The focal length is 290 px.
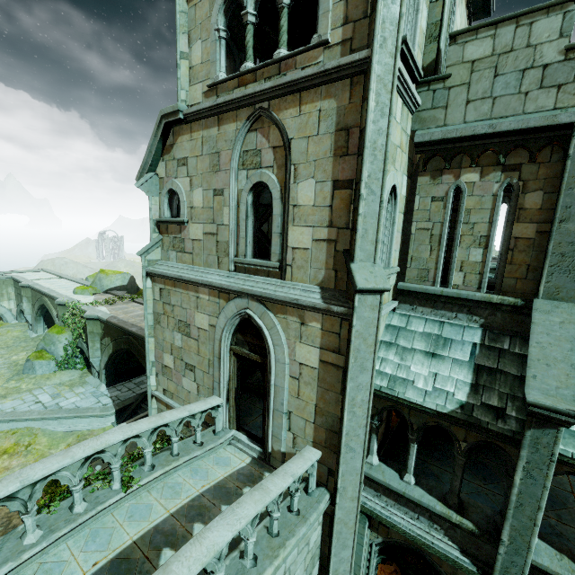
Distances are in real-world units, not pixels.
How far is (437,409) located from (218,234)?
675 cm

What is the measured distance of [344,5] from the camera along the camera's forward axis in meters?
5.26

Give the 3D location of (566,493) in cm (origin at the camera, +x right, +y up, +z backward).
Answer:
(783, -579, -807)

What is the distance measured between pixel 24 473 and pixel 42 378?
19768 mm

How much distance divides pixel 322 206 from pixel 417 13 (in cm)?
456

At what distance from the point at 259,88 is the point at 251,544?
28.6ft

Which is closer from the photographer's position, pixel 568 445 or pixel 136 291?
pixel 568 445

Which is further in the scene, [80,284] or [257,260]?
[80,284]

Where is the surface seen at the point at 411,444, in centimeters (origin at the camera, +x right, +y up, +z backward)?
(298, -376, -689)

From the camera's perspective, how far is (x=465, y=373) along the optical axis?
625 centimetres

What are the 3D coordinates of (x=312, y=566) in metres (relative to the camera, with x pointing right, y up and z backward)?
(0.56, -6.34, -6.53)

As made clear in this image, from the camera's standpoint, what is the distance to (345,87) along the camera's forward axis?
5434mm

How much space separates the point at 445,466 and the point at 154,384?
10.1 m

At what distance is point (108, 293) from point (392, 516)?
85.4ft

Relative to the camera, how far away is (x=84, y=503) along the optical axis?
542cm

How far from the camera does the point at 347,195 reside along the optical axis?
568 centimetres

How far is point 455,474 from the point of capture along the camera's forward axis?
6402 mm

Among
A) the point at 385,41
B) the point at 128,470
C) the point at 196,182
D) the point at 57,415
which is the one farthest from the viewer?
the point at 57,415

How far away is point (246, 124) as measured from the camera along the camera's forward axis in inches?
271

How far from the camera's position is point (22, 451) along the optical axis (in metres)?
14.9

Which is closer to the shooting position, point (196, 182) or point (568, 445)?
point (568, 445)

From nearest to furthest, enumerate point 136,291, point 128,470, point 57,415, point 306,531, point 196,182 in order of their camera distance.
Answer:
point 306,531, point 128,470, point 196,182, point 57,415, point 136,291

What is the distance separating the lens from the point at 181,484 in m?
6.52
